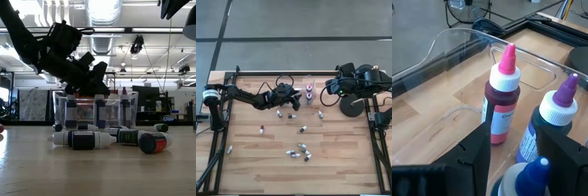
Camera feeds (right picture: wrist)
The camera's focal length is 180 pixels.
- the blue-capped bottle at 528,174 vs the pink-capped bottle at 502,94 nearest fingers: the blue-capped bottle
